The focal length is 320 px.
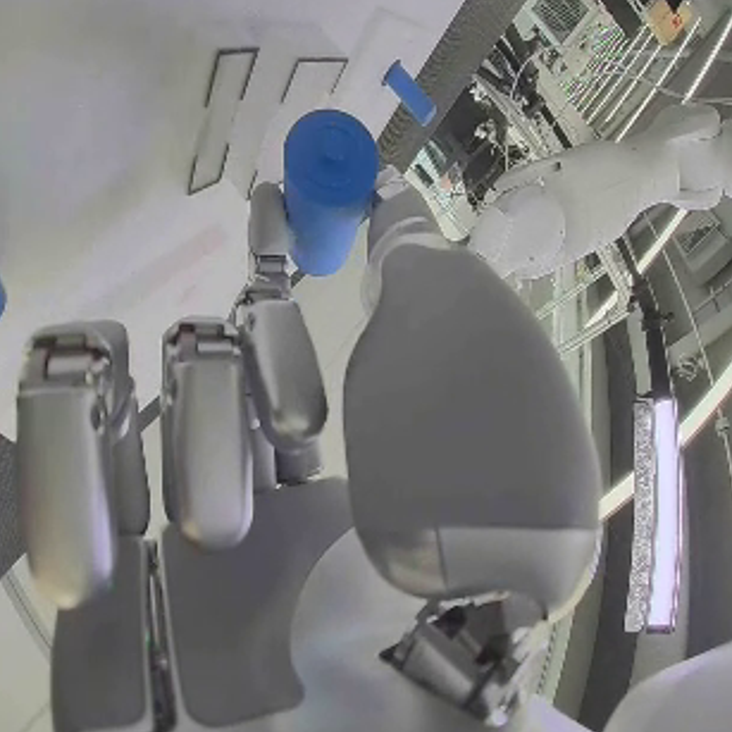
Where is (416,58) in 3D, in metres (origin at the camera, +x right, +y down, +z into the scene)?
(0.051, -0.212, 0.226)

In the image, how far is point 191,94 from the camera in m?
0.086

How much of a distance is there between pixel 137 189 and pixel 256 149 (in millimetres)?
56

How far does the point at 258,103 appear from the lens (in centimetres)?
10.5

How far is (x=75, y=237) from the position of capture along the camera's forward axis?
84 millimetres

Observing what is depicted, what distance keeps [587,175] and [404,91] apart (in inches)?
10.66

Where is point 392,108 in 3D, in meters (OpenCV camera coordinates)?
(0.031, -0.205, 0.279)

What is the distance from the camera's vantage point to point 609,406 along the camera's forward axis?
2.308m

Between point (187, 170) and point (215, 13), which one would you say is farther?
point (187, 170)

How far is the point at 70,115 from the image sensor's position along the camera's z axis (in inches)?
2.08

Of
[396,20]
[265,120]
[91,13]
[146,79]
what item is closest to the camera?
[91,13]

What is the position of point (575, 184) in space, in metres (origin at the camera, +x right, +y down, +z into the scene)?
(0.256, -0.158, 0.314)

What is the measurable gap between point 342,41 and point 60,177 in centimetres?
14.6

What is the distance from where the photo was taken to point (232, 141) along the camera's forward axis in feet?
0.368

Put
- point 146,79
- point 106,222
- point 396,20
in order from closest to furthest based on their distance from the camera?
point 146,79, point 106,222, point 396,20

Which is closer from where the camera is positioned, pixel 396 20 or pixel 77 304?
pixel 77 304

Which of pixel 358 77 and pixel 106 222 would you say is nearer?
pixel 106 222

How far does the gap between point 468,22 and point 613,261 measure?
1.267 metres

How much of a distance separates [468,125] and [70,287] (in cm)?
175.1

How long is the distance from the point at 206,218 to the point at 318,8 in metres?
0.108

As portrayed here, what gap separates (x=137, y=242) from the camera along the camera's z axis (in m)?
0.119

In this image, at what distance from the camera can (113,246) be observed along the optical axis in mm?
107

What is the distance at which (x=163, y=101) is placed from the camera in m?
0.078
